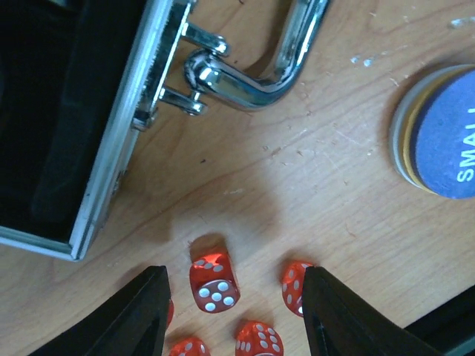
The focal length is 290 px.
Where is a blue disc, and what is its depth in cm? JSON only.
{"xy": [442, 139], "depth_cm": 9.9}
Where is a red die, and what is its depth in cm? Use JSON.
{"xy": [257, 339], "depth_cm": 12.0}
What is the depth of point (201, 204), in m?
0.108
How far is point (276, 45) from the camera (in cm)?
9.3
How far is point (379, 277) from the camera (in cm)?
13.0
